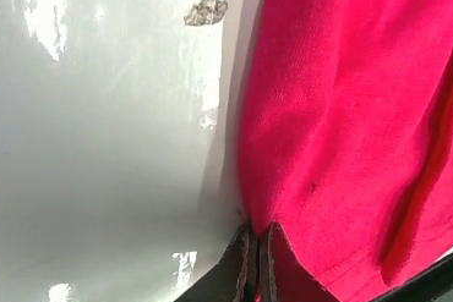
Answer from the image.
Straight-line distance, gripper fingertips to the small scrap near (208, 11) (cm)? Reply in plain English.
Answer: 7.1 cm away.
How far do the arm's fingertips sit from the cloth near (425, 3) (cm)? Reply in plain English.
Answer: Distance is 9.0 cm.
